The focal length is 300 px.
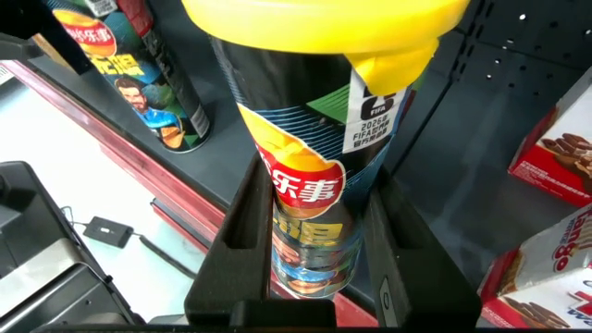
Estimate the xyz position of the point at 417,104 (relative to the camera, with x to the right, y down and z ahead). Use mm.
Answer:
(140, -69, 341)

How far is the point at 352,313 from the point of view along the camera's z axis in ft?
0.802

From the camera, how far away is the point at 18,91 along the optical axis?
6.292ft

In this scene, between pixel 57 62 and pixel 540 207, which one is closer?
pixel 540 207

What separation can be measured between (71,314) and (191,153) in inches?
9.83

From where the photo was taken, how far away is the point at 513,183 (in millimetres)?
277

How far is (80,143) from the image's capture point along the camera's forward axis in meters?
1.577

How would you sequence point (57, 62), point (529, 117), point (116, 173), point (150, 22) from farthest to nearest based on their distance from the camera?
1. point (116, 173)
2. point (57, 62)
3. point (529, 117)
4. point (150, 22)

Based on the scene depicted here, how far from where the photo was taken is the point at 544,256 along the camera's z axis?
6.12 inches

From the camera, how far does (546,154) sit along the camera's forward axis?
23.9 cm

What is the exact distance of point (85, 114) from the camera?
1.310 feet

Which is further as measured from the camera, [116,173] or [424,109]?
[116,173]

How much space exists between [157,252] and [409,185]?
1174 millimetres

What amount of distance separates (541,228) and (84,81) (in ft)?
1.890

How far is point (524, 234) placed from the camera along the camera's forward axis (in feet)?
0.833

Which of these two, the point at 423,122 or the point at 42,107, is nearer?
the point at 423,122

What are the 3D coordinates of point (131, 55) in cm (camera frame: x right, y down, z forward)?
(-12.2, -8.4, 22.6)

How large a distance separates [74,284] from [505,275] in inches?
17.90

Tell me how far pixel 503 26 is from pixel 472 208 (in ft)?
0.578

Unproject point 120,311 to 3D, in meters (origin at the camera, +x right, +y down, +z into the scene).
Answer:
(-0.221, 0.185, 0.381)

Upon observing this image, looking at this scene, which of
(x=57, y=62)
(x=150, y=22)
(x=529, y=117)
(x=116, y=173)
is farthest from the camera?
(x=116, y=173)

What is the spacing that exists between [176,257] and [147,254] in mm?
133

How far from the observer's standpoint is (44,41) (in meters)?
0.401
